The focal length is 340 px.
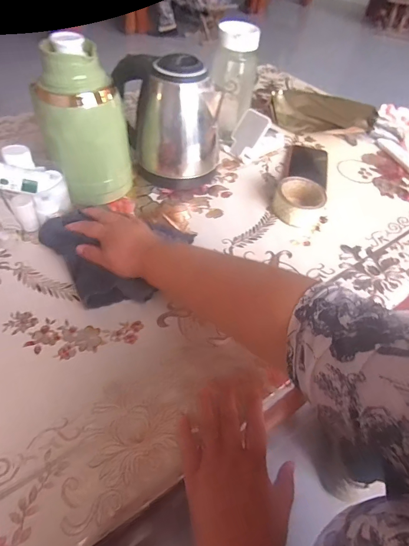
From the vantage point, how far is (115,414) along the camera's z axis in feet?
1.211

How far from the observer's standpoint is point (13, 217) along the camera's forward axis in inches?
19.71

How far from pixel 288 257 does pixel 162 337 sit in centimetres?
24.1

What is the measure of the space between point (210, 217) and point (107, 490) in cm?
41.3

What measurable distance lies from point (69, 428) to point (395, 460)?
0.978 feet

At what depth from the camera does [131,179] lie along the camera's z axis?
0.627 m

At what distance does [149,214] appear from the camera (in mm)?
578

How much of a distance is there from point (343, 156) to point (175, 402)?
25.48 inches

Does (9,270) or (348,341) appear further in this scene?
(9,270)

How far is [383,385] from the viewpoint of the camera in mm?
221

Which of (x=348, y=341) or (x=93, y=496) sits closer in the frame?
(x=348, y=341)

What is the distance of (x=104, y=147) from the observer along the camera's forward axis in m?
0.549

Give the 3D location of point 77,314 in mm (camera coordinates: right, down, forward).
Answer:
(-163, 53, 444)

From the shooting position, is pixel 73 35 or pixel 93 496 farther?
pixel 73 35

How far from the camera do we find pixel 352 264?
21.48 inches

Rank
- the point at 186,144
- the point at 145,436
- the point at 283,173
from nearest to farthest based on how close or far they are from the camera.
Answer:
the point at 145,436 → the point at 186,144 → the point at 283,173

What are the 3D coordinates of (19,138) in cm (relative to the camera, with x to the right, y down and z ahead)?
(-37.5, -27.2, 69.9)

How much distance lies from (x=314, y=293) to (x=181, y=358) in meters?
0.186

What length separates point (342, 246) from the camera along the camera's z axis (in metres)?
0.575

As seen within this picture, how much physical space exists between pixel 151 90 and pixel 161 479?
1.766 feet

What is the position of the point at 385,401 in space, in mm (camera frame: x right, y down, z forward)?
(114, 81, 217)

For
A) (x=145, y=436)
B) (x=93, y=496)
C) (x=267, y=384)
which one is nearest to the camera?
(x=93, y=496)

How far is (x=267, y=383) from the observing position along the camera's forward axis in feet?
1.329
